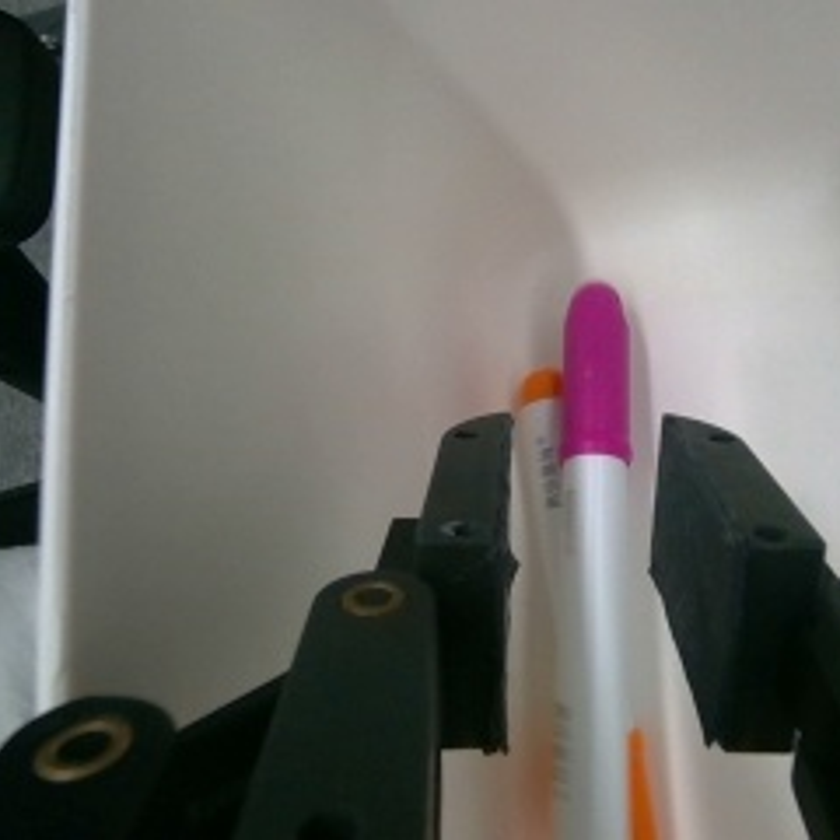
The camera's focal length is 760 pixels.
Not the length, the width: how wide is the magenta cap (inches)? about 0.6 inches
between the purple marker seen at (596, 722) and the magenta cap which is further from camera the magenta cap
